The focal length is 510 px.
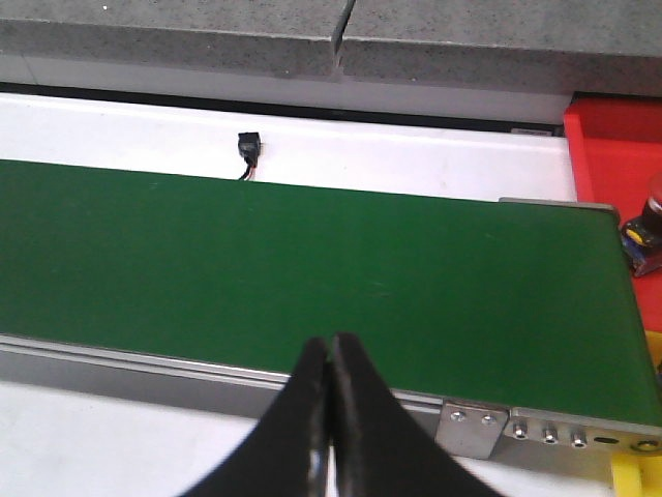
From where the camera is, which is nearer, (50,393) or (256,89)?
(50,393)

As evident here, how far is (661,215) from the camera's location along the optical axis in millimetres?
347

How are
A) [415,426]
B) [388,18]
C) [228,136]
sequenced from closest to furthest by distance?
1. [415,426]
2. [388,18]
3. [228,136]

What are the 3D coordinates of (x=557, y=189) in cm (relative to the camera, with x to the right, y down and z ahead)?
(20.5, -4.2, 45.8)

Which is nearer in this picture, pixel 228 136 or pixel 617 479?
pixel 617 479

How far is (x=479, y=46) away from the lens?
17.49 inches

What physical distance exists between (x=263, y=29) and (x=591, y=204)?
1.059 ft

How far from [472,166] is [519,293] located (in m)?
0.20

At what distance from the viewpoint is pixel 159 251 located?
0.34 metres

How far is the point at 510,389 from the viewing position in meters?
0.27

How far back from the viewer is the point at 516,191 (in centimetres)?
45.9

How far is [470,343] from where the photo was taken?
0.29 m

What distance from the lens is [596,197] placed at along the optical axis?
44.5 centimetres

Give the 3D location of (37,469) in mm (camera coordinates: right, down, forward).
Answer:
(-183, 147, 324)

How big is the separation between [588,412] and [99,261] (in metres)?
0.30

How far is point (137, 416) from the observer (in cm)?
34.2

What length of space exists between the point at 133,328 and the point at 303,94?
12.53 inches

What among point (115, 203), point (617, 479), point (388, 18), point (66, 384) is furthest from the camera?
point (388, 18)

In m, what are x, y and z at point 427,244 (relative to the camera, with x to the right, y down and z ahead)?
(0.066, 0.005, 0.334)

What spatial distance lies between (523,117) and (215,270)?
1.141 ft

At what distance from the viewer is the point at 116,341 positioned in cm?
30.0

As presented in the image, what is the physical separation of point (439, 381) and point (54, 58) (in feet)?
1.73

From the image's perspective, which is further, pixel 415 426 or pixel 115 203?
pixel 115 203
